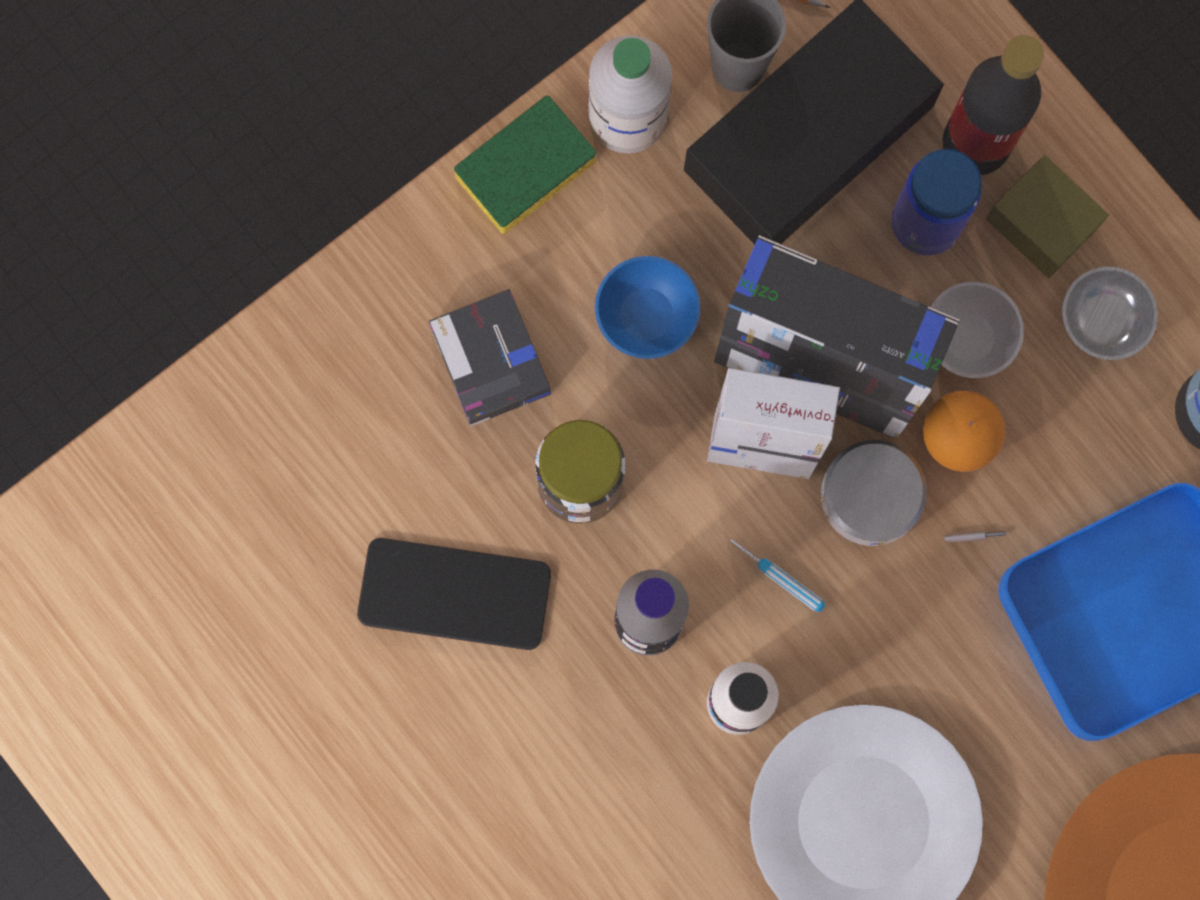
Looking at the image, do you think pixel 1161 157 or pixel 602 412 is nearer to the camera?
pixel 602 412

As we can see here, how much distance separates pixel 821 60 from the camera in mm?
2104

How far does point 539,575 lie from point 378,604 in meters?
0.135

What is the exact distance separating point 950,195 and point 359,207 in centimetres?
109.3

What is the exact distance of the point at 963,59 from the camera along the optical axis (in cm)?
217.3

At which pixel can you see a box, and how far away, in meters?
[1046, 216], 2.103 meters

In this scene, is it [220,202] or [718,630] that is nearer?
[718,630]

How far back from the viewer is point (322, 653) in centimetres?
208.0

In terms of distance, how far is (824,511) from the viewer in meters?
2.096

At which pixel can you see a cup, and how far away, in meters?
(743, 40), 2.162 meters

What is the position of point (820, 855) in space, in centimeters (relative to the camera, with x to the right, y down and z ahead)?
(17.9, 33.0, 205.1)

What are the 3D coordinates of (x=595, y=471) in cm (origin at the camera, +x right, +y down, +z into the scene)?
(-0.4, 1.7, 199.7)

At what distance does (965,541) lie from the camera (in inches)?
82.71

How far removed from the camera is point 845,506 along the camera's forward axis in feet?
6.789

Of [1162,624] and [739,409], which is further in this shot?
[1162,624]

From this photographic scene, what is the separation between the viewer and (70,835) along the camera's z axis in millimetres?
2052

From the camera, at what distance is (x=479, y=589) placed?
2082mm

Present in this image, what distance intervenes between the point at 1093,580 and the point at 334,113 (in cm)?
124.5

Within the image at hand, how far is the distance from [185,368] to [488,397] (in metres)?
0.260
